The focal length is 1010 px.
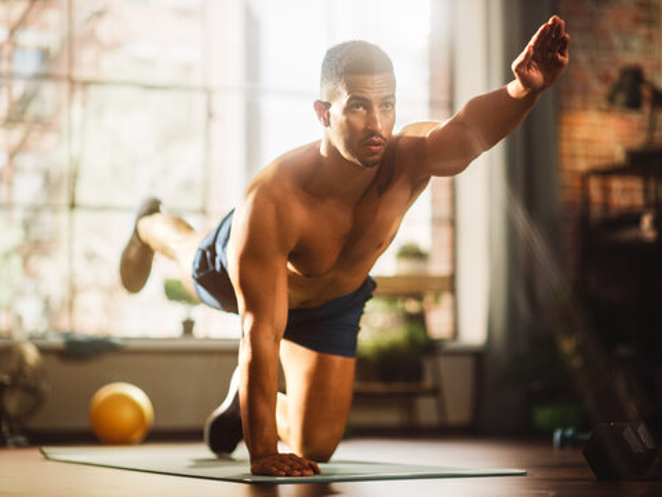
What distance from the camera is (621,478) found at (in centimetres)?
242

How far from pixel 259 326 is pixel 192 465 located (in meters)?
0.69

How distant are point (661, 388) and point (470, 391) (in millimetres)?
1000

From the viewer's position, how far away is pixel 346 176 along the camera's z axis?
2345 millimetres

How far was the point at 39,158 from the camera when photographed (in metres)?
5.08

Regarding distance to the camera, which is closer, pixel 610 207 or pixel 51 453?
pixel 51 453

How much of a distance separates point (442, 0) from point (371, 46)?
12.5ft

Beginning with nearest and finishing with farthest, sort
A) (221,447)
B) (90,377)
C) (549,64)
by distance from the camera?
1. (549,64)
2. (221,447)
3. (90,377)

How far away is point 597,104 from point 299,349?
3.48m

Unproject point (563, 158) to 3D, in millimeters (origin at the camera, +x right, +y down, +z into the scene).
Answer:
(1332, -518, 5756)

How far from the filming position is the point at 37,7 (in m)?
5.10

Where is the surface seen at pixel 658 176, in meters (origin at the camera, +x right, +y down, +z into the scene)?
(1.64, -0.36, 5.03)

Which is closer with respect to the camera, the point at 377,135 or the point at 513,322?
the point at 377,135

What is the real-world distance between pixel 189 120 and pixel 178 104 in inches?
4.0

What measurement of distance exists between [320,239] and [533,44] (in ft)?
2.36

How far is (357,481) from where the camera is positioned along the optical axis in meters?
2.29

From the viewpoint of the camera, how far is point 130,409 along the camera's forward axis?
168 inches

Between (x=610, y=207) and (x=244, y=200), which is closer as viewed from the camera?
(x=244, y=200)

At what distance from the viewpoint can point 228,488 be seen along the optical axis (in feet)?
6.87

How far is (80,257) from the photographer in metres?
5.06

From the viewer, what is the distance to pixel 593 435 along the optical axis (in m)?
2.50

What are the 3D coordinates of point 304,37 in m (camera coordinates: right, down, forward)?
(-0.15, -1.15, 5.50)

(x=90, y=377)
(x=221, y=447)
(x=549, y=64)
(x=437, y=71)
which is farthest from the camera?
(x=437, y=71)
